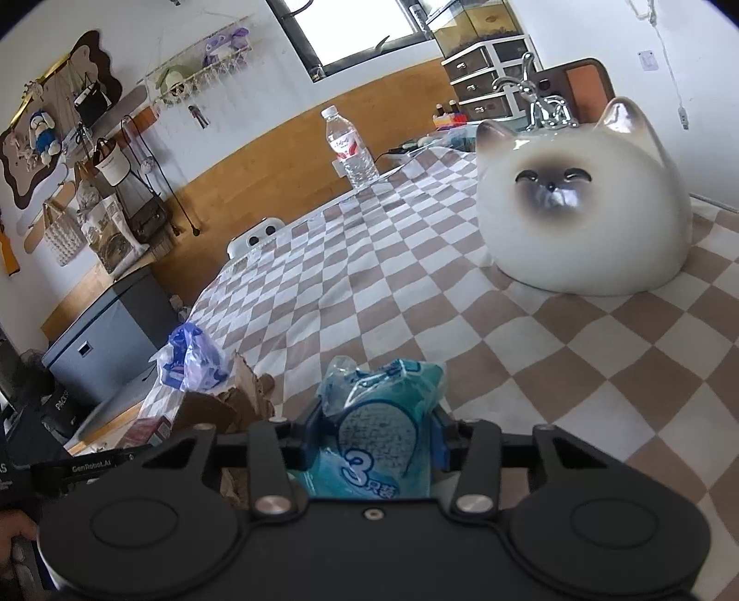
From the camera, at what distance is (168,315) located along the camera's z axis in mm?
1407

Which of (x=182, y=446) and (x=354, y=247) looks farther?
(x=354, y=247)

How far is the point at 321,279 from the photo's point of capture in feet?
1.410

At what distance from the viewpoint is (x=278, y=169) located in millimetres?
1359

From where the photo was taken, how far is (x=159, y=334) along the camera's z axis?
4.198ft

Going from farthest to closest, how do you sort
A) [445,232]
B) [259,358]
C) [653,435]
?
[445,232] → [259,358] → [653,435]

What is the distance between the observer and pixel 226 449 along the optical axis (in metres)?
0.085

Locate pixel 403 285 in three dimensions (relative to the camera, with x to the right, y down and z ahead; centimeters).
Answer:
(2.5, -3.4, 32.1)

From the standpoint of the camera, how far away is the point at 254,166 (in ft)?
4.362

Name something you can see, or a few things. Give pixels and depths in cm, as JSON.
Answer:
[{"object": "white ceramic cat", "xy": [582, 204], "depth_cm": 16.2}, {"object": "teal plastic package", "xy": [379, 416], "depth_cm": 11.8}]

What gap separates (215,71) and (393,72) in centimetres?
79.0

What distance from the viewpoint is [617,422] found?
4.84 inches

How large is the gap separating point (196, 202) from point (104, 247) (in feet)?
1.678

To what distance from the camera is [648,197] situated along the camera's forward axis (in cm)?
13.8

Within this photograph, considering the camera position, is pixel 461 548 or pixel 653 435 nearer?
pixel 461 548

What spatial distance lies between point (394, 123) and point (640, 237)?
146.2cm

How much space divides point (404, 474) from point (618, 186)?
180 millimetres

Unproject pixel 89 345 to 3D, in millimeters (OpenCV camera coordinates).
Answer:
(-1281, 107, 1135)
